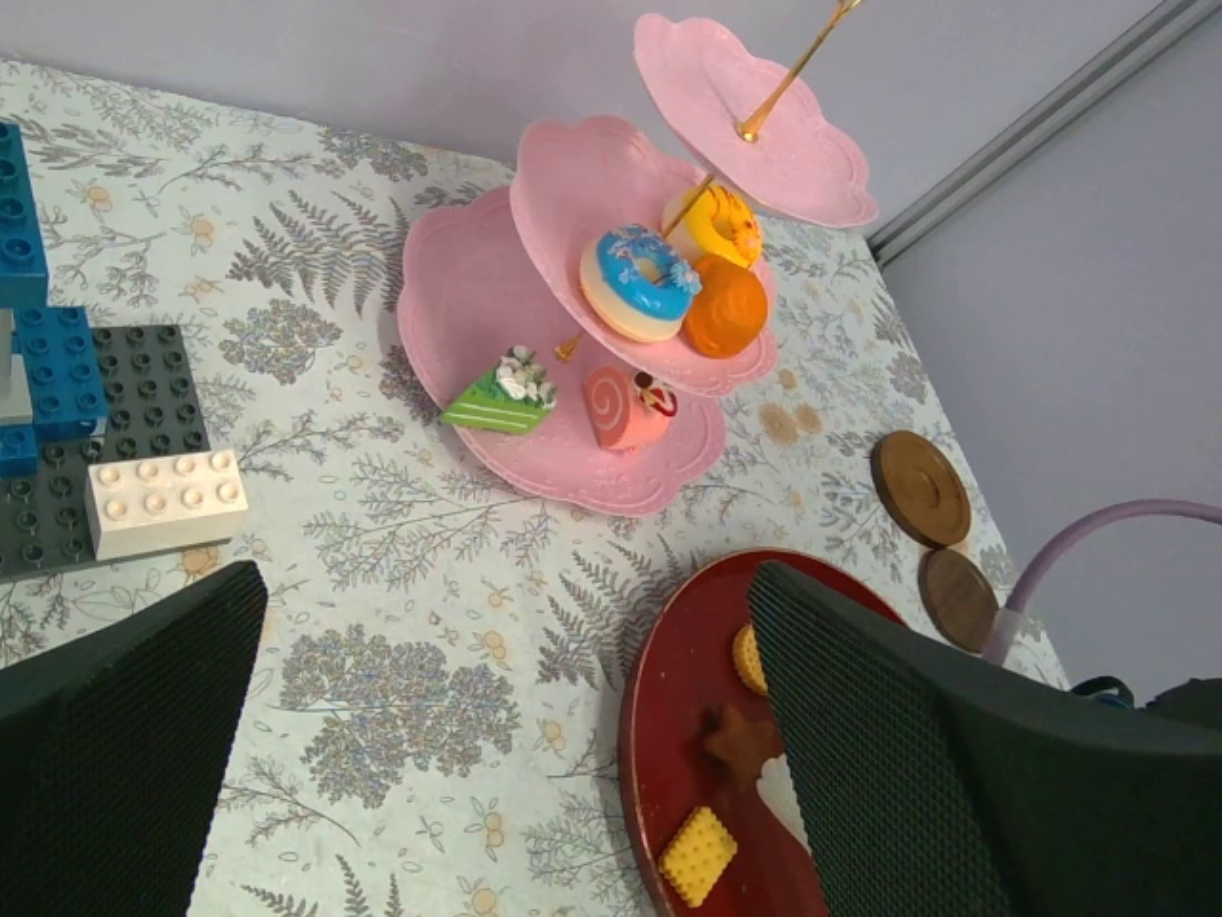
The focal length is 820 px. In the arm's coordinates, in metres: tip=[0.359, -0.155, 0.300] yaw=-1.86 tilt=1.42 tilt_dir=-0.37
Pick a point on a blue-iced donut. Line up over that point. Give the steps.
Blue-iced donut: pixel (638, 297)
Going straight down, the gripper lands at: (222, 793)
Gap right in the image ≈ 0.148 m
Gap up in the image ≈ 0.244 m
Image right, in the arm's axes = (cos(yaw), sin(yaw)) = (cos(-1.86), sin(-1.86)) = (-0.285, -0.958)
Image up, in the arm's axes = (-sin(yaw), cos(yaw)) = (0.958, -0.285)
Move = gap right * image right + gap up * image up = 0.148 * (-0.285, -0.958) + 0.244 * (0.958, -0.285) = (0.192, -0.211) m
Target = tip + move = (0.359, -0.155) + (0.192, -0.211) = (0.551, -0.366) m
Length of the move = sqrt(0.192^2 + (-0.211)^2) = 0.285 m
Lined up before the move (within 0.02 m)? 0.285 >= 0.02, so no
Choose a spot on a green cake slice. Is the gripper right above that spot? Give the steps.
Green cake slice: pixel (503, 405)
Going straight down, the gripper lands at: (222, 793)
Gap right in the image ≈ 0.116 m
Gap up in the image ≈ 0.223 m
Image right, in the arm's axes = (cos(yaw), sin(yaw)) = (cos(-1.86), sin(-1.86)) = (-0.285, -0.958)
Image up, in the arm's axes = (-sin(yaw), cos(yaw)) = (0.958, -0.285)
Move = gap right * image right + gap up * image up = 0.116 * (-0.285, -0.958) + 0.223 * (0.958, -0.285) = (0.181, -0.175) m
Target = tip + move = (0.359, -0.155) + (0.181, -0.175) = (0.540, -0.330) m
Length of the move = sqrt(0.181^2 + (-0.175)^2) = 0.252 m
Lined up (within 0.02 m)? 0.252 >= 0.02, so no
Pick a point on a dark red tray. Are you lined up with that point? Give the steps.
Dark red tray: pixel (682, 679)
Going straight down, the gripper lands at: (222, 793)
Gap right in the image ≈ 0.260 m
Gap up in the image ≈ 0.086 m
Image right, in the arm's axes = (cos(yaw), sin(yaw)) = (cos(-1.86), sin(-1.86)) = (-0.285, -0.958)
Image up, in the arm's axes = (-sin(yaw), cos(yaw)) = (0.958, -0.285)
Move = gap right * image right + gap up * image up = 0.260 * (-0.285, -0.958) + 0.086 * (0.958, -0.285) = (0.008, -0.274) m
Target = tip + move = (0.359, -0.155) + (0.008, -0.274) = (0.367, -0.429) m
Length of the move = sqrt(0.008^2 + (-0.274)^2) = 0.274 m
Lined up (within 0.02 m)? 0.274 >= 0.02, so no
